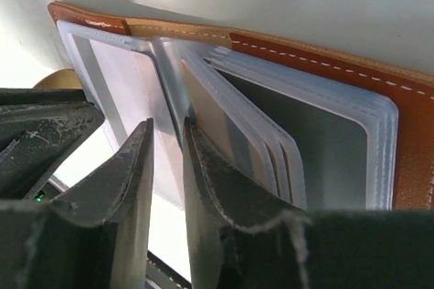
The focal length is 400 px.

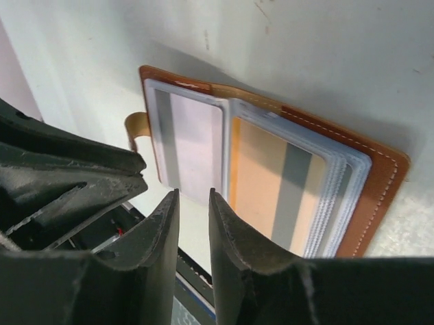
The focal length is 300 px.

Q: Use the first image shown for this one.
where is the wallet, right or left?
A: right
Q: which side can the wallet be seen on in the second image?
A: right
